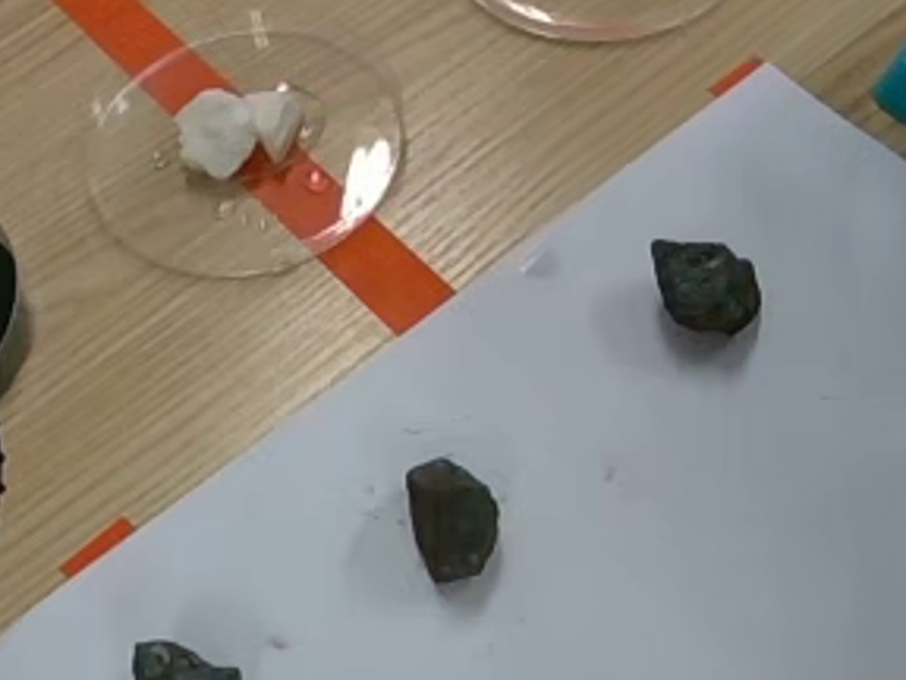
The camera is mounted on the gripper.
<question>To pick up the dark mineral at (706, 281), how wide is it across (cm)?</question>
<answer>2.4 centimeters</answer>
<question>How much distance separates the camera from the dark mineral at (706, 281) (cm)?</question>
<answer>29.3 centimeters</answer>
